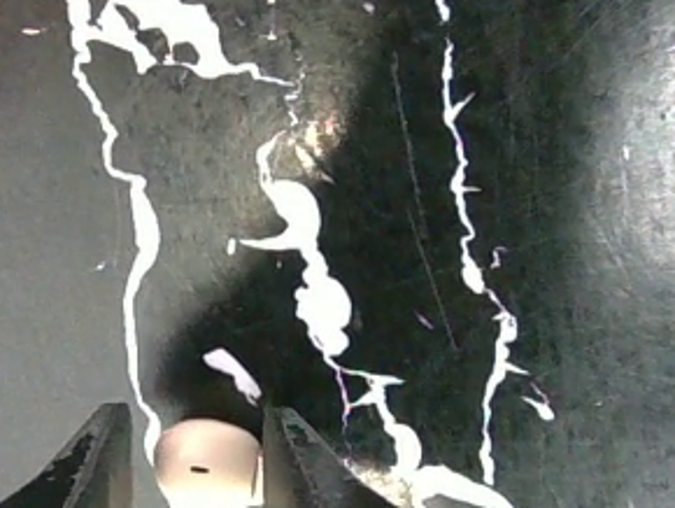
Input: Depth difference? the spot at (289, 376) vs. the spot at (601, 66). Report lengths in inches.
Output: 0.9
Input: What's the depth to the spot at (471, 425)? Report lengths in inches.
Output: 5.7
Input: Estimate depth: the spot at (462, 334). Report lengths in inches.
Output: 5.5
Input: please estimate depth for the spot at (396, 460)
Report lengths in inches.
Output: 5.8
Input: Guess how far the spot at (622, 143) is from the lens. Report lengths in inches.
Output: 5.0
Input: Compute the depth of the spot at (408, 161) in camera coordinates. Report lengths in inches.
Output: 5.3
